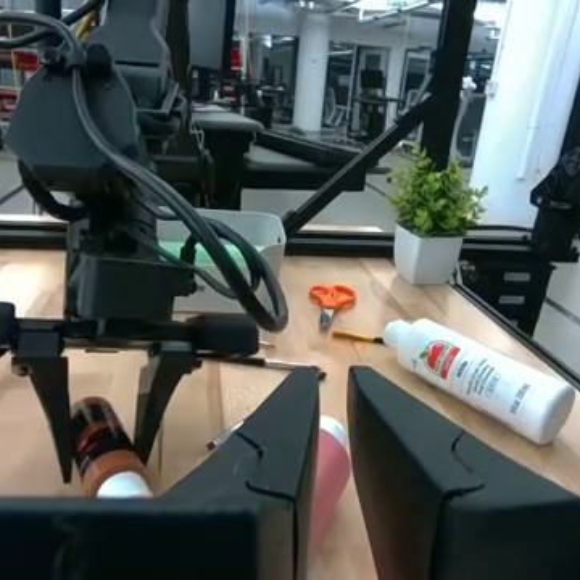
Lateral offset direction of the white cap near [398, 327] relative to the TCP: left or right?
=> For the white cap near [398, 327], it's right.
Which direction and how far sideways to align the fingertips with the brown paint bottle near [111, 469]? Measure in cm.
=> 10.1 centimeters to the left, more or less.
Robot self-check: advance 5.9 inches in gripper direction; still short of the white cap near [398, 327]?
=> Yes.
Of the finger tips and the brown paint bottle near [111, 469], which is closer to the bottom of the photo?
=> The brown paint bottle near [111, 469] is nearer the bottom of the photo than the finger tips.
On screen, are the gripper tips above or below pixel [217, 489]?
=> The gripper tips appear above pixel [217, 489] in the camera image.
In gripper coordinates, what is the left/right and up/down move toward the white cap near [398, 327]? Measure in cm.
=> It's 8.7 centimeters to the right and 12.8 centimeters down.
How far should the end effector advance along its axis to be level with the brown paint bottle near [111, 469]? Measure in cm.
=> 12.6 centimeters along the approach axis.
